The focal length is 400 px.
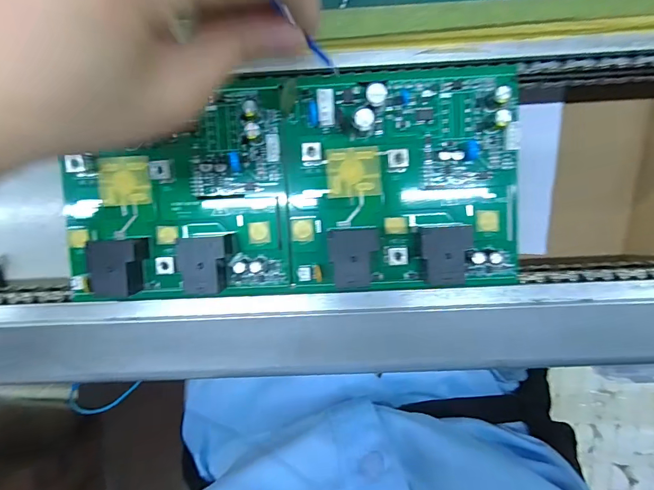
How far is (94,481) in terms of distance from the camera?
47.6 cm

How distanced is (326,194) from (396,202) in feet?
0.13

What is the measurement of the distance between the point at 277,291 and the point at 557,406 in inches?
27.62

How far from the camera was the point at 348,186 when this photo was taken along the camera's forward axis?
0.754 ft

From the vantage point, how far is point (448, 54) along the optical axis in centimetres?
21.8

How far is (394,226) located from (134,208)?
0.504 feet

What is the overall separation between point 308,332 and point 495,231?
0.12 metres

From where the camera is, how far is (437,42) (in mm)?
212

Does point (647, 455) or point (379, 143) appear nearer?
point (379, 143)

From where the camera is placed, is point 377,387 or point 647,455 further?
point 647,455

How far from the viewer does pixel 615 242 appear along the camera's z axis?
0.34 m

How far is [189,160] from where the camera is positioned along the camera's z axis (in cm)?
23.0

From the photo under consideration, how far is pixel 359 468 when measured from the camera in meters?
0.21

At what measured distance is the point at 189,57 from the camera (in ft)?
0.40

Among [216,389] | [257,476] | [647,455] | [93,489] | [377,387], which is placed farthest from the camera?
[647,455]

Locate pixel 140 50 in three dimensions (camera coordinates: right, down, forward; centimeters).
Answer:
(-4.9, -5.1, 10.4)

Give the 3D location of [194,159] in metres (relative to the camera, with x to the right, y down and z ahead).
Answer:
(-0.076, -0.049, 0.229)

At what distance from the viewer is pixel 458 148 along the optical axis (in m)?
0.22

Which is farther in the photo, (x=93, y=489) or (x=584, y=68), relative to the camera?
(x=93, y=489)

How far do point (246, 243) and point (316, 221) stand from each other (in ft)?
0.14

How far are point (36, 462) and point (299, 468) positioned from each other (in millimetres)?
326

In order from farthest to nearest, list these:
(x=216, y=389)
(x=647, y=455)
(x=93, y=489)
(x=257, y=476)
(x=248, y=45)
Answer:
(x=647, y=455) → (x=93, y=489) → (x=216, y=389) → (x=257, y=476) → (x=248, y=45)

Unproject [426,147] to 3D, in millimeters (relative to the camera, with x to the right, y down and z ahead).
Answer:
(56, -55, 227)
